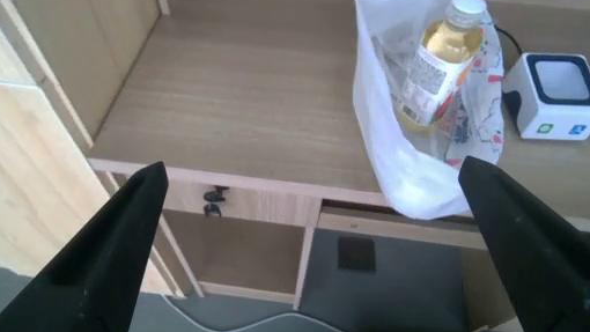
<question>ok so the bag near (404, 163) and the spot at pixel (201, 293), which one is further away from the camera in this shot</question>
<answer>The spot at pixel (201, 293)</answer>
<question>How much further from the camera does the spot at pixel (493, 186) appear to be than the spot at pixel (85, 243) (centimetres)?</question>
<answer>2.5 cm</answer>
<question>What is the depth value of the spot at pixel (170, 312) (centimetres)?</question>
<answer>103.7 cm</answer>
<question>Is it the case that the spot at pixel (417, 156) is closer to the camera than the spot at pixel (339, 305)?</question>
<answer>Yes</answer>
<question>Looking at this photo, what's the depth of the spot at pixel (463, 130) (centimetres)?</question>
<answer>53.8 cm</answer>
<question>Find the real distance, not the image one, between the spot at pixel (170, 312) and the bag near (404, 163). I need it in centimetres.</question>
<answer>87.6 cm</answer>
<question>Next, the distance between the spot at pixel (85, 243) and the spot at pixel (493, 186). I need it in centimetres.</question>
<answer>11.0 cm</answer>
